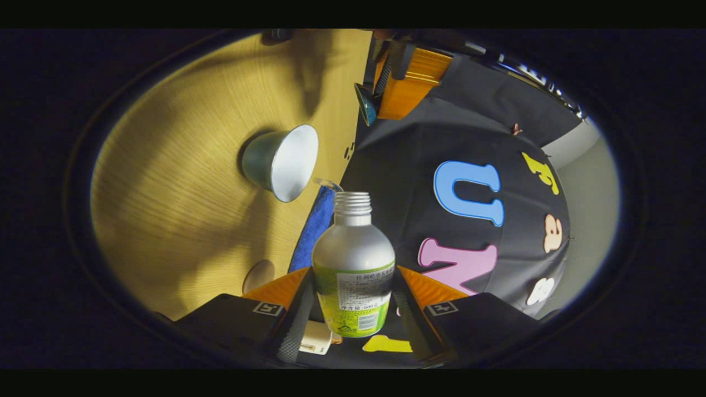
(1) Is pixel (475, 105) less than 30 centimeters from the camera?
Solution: No
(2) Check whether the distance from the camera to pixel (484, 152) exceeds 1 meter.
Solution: No
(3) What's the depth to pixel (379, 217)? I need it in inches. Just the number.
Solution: 21.7
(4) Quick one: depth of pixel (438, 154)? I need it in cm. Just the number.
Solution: 56.5
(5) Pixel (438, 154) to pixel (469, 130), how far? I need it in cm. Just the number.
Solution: 22.7
